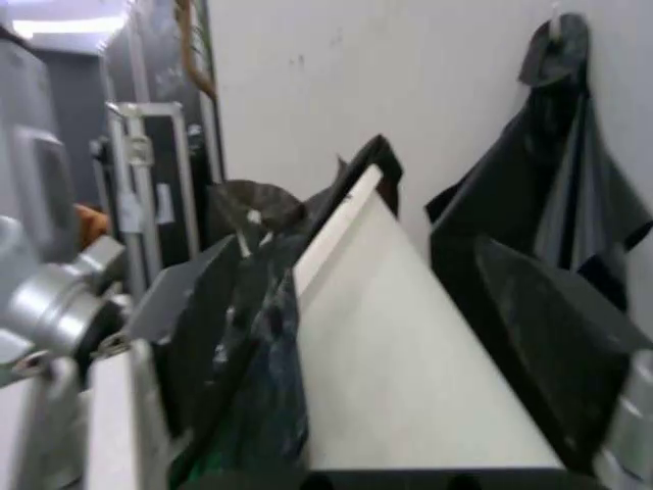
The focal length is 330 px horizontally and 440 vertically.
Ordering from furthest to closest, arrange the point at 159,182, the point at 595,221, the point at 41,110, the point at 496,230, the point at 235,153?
the point at 41,110 > the point at 159,182 > the point at 235,153 > the point at 496,230 > the point at 595,221

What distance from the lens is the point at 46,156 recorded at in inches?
56.33

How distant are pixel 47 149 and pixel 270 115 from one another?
51.36 inches

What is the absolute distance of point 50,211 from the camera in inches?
55.29

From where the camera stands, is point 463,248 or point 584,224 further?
point 463,248

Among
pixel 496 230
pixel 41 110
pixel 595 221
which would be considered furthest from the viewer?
pixel 41 110

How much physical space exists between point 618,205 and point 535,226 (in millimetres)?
77

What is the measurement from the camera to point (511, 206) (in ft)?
1.262

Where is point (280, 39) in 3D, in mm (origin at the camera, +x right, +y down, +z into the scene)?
(-85, -324, 681)

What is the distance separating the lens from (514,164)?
0.382 m

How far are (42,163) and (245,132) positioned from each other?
115.5cm

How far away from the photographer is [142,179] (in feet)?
3.809

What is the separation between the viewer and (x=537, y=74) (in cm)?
35.1

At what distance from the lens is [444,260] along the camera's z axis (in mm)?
452

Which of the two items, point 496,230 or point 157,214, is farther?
point 157,214

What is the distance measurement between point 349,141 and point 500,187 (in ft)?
0.902

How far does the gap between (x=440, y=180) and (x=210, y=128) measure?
111.1cm

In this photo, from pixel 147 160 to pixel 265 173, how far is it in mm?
624

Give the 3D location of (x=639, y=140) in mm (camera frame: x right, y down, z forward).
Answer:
(323, -82, 329)

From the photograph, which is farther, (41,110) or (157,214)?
(41,110)

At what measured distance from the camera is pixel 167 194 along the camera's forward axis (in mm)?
1210

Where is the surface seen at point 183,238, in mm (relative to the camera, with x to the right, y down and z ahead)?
(-523, -28, 1252)

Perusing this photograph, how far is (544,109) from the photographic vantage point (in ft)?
1.157
